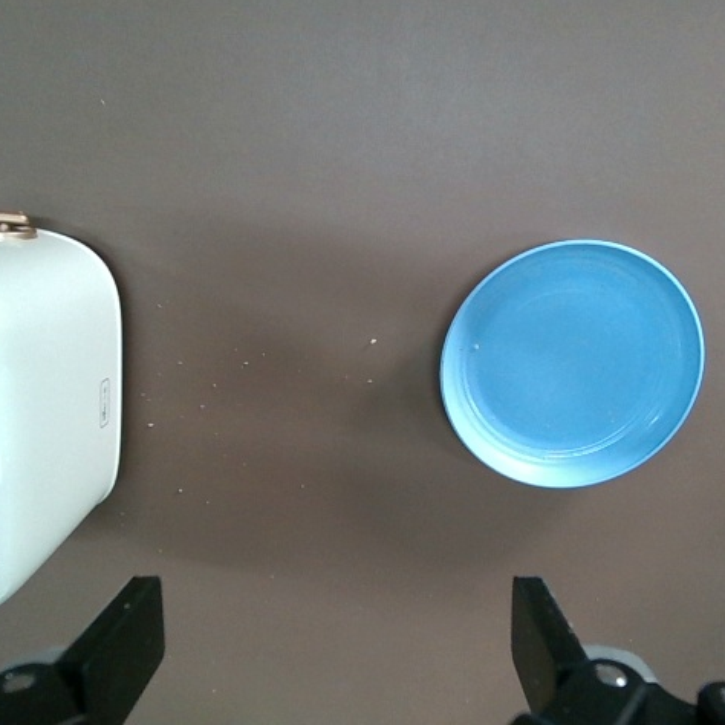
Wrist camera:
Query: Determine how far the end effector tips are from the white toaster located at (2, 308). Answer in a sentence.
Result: The white toaster located at (2, 308) is located 26.3 cm from the end effector's fingertips.
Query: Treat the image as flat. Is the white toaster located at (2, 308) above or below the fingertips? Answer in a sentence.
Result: The white toaster located at (2, 308) appears above the fingertips in the image.
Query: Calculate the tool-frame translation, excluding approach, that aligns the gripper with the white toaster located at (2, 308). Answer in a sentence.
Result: In the gripper's frame, pointing the fingers straight at the white toaster located at (2, 308) calls for a shift of 19.3 cm to the left and 7.9 cm up.
